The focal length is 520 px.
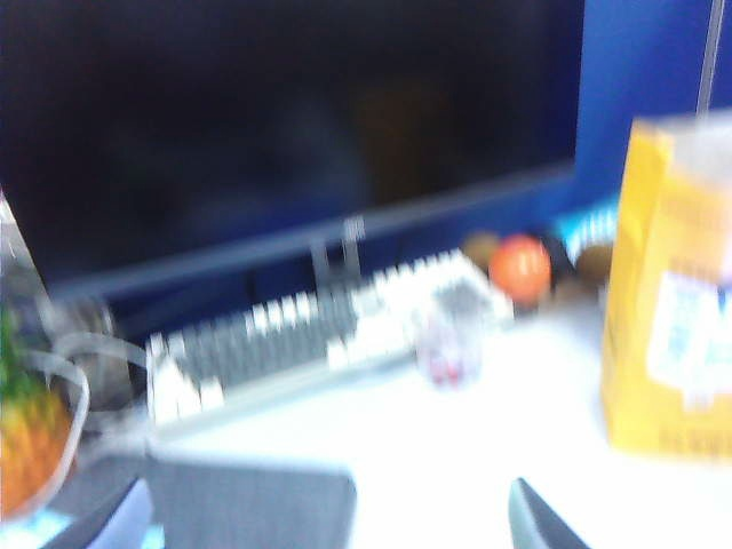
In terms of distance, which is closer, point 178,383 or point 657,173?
point 657,173

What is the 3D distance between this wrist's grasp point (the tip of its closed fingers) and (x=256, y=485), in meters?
0.396

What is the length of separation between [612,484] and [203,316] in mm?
525

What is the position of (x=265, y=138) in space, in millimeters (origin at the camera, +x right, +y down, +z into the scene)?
(-108, -135, 511)

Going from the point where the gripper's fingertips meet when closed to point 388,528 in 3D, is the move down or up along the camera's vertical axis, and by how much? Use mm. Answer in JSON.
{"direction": "down", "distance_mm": 169}

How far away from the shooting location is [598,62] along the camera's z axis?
75.6cm

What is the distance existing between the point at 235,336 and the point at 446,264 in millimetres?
304

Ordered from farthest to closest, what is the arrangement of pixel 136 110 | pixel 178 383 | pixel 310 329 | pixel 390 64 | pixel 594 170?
1. pixel 594 170
2. pixel 310 329
3. pixel 178 383
4. pixel 390 64
5. pixel 136 110

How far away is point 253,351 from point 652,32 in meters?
0.731

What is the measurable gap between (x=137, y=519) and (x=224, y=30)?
46.0 cm

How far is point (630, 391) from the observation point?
17.08 inches

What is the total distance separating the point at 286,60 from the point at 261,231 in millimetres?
171

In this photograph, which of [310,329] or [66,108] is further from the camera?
[310,329]

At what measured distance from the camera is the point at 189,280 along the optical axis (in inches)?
26.79

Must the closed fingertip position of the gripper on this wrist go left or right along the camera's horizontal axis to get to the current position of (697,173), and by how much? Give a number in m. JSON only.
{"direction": "right", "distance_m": 0.218}

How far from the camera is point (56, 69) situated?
16.77 inches

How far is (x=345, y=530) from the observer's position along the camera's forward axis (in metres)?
0.417

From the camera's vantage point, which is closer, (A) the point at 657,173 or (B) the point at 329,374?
(A) the point at 657,173

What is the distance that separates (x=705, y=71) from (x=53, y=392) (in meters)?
1.008

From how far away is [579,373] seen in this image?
57.2 centimetres

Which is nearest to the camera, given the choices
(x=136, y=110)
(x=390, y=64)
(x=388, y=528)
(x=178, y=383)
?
(x=388, y=528)

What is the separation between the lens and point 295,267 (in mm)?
733

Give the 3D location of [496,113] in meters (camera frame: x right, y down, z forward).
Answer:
(0.139, -0.186, 0.597)

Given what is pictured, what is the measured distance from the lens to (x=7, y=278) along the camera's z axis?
499mm

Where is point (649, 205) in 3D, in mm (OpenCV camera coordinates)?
(193, -50, 368)

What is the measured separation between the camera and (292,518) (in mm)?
416

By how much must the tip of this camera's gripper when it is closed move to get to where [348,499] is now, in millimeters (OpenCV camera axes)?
(-14, 149, 340)
